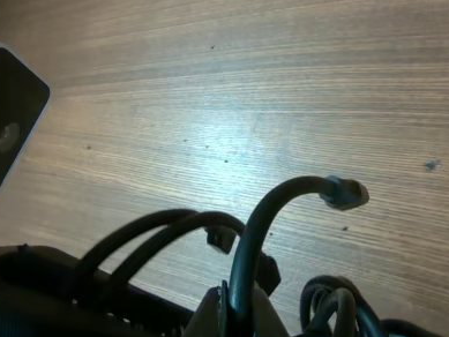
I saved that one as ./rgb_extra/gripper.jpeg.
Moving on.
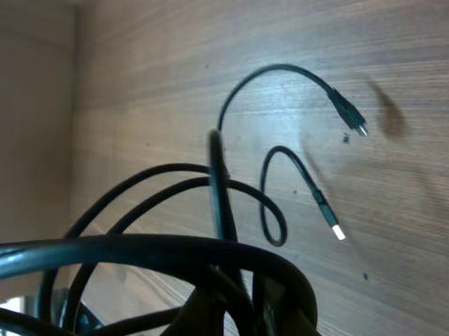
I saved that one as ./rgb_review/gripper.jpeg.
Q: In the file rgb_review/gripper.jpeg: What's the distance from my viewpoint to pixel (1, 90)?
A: Roughly 74.3 cm from the viewpoint.
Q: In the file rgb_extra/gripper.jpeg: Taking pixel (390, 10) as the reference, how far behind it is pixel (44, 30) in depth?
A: by 29.0 cm
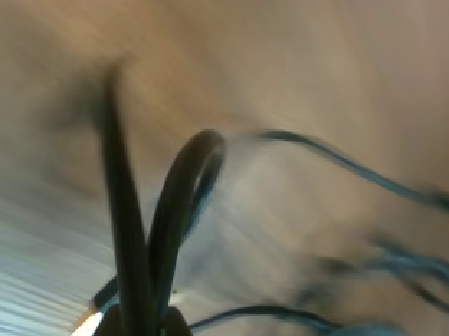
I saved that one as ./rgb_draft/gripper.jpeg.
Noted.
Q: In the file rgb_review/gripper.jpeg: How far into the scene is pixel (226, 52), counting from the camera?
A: I'd estimate 42.8 cm.
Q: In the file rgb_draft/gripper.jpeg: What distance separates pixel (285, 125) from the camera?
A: 35.7 cm or so.
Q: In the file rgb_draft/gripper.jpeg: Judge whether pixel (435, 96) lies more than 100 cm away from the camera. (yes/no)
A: no
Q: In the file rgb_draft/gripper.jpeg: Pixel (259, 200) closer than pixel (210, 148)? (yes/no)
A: no
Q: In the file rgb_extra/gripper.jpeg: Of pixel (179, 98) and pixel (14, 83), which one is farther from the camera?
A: It would be pixel (179, 98).
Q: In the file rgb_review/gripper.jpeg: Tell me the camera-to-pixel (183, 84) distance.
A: Looks like 50.2 cm.
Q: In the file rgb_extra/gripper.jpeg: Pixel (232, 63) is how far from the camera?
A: Estimated at 39.1 cm.
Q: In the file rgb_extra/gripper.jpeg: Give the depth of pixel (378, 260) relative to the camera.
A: Roughly 27.4 cm.
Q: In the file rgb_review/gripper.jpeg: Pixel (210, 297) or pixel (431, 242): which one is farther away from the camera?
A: Pixel (431, 242), I'd say.
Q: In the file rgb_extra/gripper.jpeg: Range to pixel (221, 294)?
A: Roughly 8.6 cm.
